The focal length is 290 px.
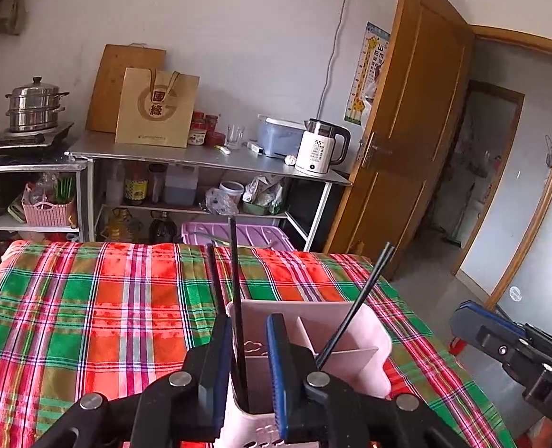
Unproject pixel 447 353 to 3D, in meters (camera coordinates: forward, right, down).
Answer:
(0.433, 0.323, 0.228)

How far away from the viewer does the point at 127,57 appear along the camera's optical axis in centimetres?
107.5

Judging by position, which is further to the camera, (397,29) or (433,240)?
(433,240)

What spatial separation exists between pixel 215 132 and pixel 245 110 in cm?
20.6

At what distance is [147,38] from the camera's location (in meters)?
1.094

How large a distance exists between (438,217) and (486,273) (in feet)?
3.872

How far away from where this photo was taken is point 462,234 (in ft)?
11.321

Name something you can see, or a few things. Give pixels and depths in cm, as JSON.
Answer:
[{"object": "plaid-covered table", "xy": [80, 333], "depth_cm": 28.9}, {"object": "pink divided utensil holder", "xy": [356, 359], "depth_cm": 24.8}, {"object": "wooden door", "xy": [413, 143], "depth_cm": 143.6}]

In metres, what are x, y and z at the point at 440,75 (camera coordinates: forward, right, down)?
(1.303, 0.939, -0.852)

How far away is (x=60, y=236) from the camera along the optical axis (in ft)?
3.294

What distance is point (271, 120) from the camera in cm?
131.1

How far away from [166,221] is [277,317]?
145.8 cm

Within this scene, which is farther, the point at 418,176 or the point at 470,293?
the point at 470,293

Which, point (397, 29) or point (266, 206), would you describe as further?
point (266, 206)

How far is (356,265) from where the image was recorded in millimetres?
650

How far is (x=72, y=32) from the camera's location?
90.8 cm

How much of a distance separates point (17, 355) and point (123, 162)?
1.134 m

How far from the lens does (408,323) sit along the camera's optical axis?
496 millimetres
